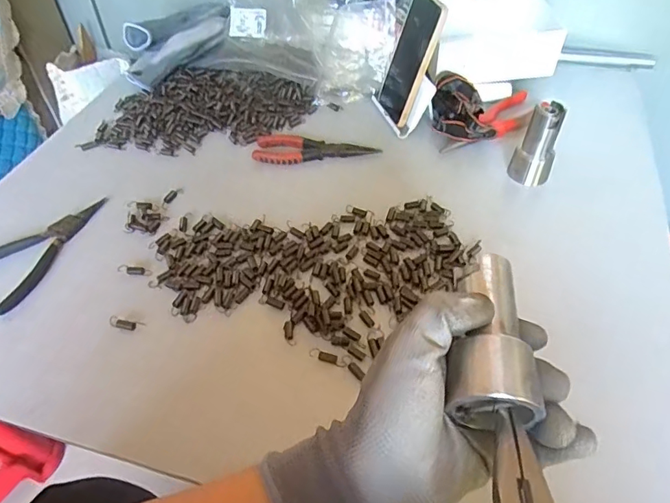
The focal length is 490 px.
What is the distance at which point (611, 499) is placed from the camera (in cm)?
40.8

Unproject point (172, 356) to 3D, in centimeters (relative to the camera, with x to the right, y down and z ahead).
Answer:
(-15.0, 9.7, 45.5)

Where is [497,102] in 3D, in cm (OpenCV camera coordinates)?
(23.0, -21.1, 69.7)

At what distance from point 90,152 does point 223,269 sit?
0.930ft

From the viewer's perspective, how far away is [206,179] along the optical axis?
608 millimetres

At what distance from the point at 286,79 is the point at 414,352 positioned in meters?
0.576

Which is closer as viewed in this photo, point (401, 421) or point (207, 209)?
point (401, 421)

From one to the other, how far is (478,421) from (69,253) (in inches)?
18.13

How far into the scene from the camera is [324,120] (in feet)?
2.270

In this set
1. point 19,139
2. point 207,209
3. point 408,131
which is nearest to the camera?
point 207,209

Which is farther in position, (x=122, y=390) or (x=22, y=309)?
(x=22, y=309)

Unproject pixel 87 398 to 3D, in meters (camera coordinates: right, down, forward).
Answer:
(-0.215, 0.128, 0.427)

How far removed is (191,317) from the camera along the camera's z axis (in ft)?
1.578

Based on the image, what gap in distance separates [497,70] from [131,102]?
1.729 feet

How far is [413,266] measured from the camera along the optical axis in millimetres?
511

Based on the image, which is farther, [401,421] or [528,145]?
[528,145]

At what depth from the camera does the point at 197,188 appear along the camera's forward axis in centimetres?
59.9

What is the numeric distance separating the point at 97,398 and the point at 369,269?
0.278 metres

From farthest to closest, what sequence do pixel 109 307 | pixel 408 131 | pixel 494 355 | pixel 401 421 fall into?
pixel 408 131
pixel 109 307
pixel 494 355
pixel 401 421

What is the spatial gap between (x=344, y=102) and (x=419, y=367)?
0.540 metres

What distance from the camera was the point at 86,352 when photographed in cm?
45.7

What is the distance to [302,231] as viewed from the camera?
0.550 metres

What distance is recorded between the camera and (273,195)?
586 mm
